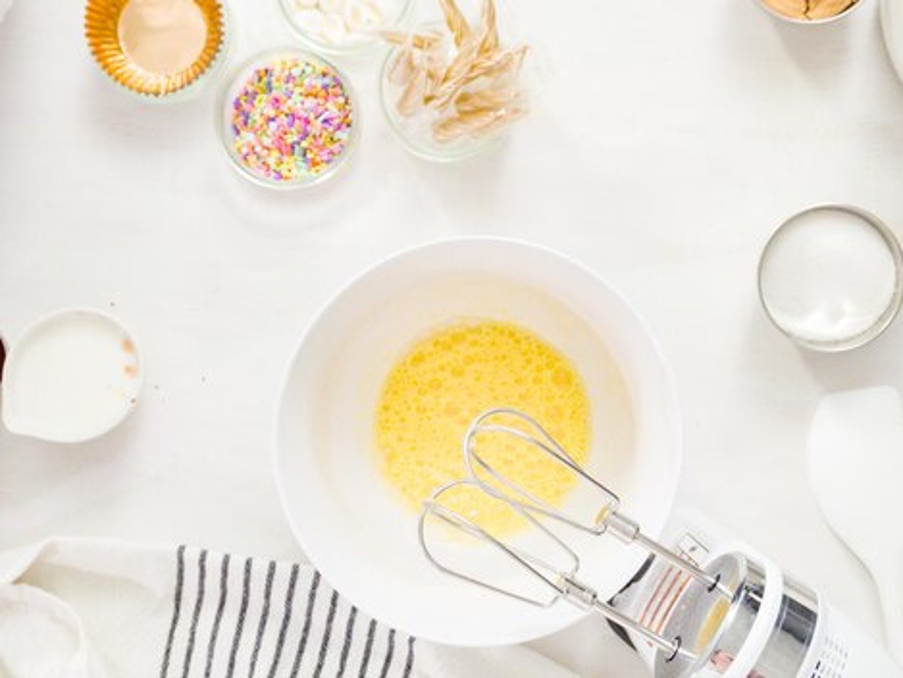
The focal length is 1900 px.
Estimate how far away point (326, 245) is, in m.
1.038
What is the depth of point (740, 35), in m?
1.034
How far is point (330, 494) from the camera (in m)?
1.006
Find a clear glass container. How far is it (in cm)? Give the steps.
Location: (232, 133)
Edge pixels: (222, 91), (353, 153)
Size in the image = sqrt((353 - 222)^2 + (153 - 91)^2) = 145 px
Real size ≈ 7.8 cm
Depth = focal length * real size / size in the image = 1900 * 7.8 / 145 = 102.2 cm
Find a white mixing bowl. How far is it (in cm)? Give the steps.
Location: (353, 390)
Edge pixels: (303, 547), (630, 309)
Size in the image = sqrt((630 - 303)^2 + (547 - 309)^2) = 404 px
Real size ≈ 21.2 cm
Depth = focal length * real size / size in the image = 1900 * 21.2 / 404 = 99.7 cm
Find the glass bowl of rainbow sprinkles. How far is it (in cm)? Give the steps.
Location: (287, 120)
Edge pixels: (220, 106), (357, 133)
Size in the image = sqrt((357 - 220)^2 + (133 - 106)^2) = 140 px
Real size ≈ 7.5 cm
Depth = focal length * real size / size in the image = 1900 * 7.5 / 140 = 101.8 cm
